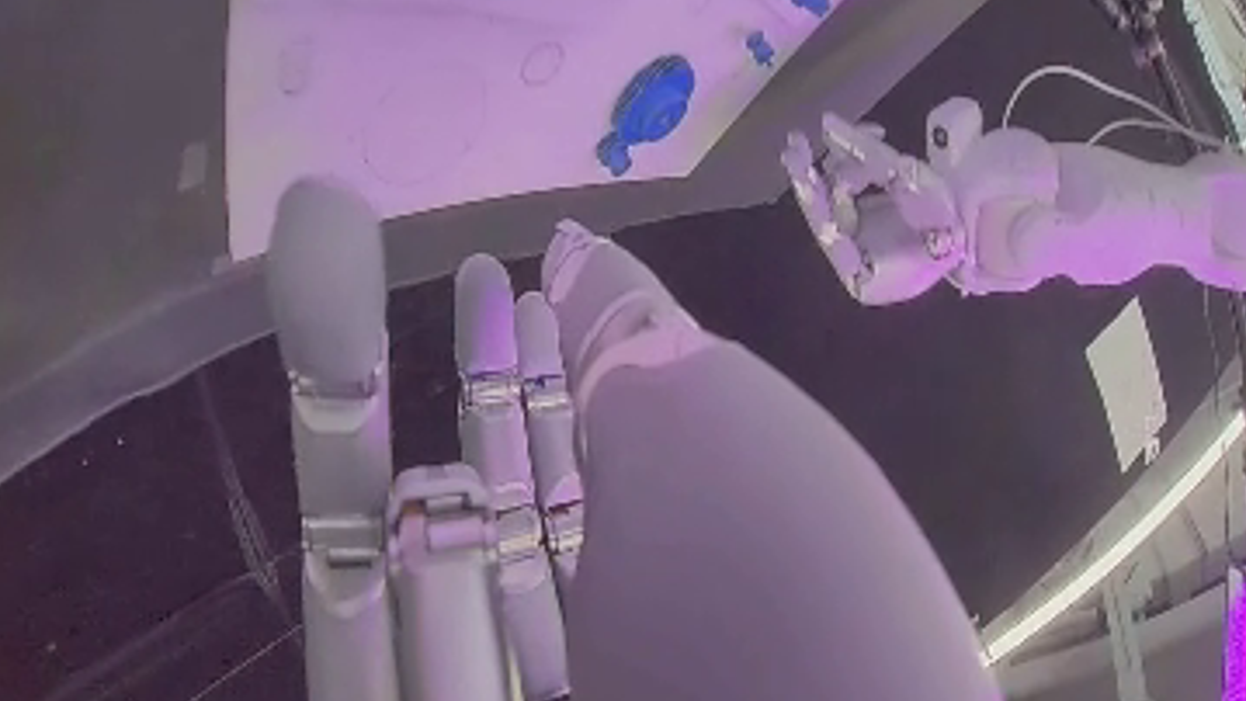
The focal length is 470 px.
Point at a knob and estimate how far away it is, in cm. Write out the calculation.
Location: (650, 105)
Edge pixels: (599, 158), (690, 67)
Span in the image = √((690 − 599)² + (158 − 67)²) = 129 px
Real span ≈ 7.8 cm
Distance = focal length × real span / span in the image = 470 × 7.8 / 129 = 28.4 cm
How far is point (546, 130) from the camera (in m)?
0.255
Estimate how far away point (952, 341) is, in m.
0.956
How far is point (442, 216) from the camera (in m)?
0.259
